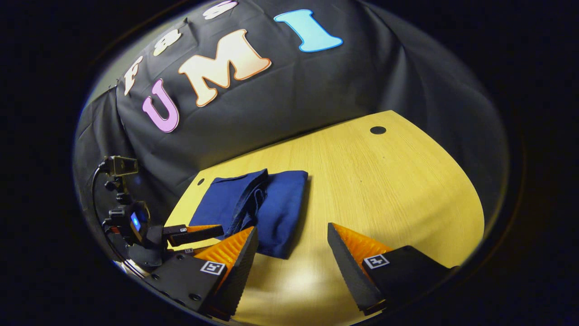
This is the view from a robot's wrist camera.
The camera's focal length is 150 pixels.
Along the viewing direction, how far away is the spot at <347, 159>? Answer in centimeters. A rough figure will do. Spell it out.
thirty-eight centimetres
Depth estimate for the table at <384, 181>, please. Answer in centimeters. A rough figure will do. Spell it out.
twenty-seven centimetres
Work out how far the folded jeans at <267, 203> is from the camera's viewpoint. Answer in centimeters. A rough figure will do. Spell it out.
thirty-three centimetres
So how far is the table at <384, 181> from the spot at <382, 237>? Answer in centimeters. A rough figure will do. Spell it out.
fourteen centimetres
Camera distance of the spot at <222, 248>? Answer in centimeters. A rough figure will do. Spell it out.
nine centimetres
